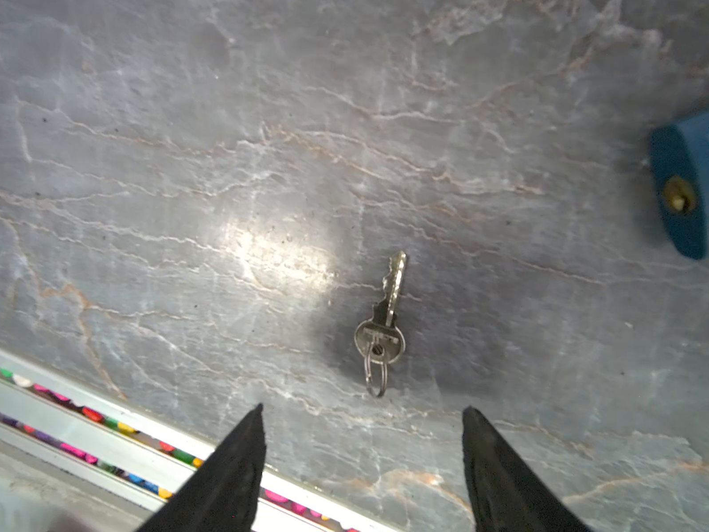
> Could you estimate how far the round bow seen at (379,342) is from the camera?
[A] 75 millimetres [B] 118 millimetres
[B] 118 millimetres
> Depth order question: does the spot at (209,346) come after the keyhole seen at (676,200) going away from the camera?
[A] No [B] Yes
[B] Yes
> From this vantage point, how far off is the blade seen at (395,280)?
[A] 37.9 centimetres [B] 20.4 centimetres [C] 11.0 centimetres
[C] 11.0 centimetres
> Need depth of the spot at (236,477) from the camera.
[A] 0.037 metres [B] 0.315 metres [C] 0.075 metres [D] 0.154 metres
[C] 0.075 metres
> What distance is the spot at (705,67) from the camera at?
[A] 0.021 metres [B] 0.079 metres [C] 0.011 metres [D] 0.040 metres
[B] 0.079 metres
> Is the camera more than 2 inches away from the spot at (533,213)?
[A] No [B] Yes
[B] Yes
